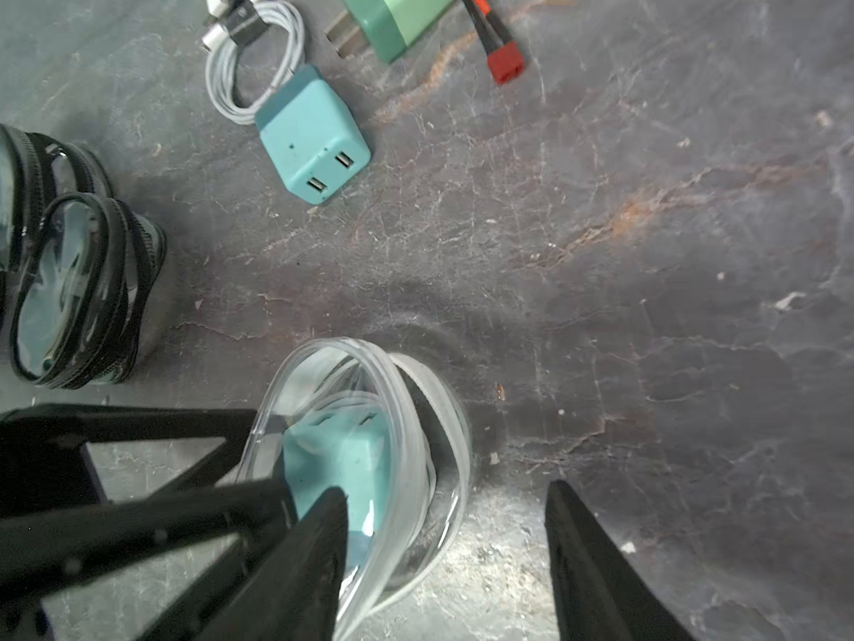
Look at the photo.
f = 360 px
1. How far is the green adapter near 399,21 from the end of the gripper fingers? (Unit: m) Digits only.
0.191
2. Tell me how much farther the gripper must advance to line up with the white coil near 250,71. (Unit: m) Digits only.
0.195
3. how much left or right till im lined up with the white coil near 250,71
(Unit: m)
left 0.120
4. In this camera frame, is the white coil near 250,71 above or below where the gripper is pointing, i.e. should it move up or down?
up
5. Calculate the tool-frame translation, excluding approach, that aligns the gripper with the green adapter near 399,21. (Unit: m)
left 0.021, up 0.126
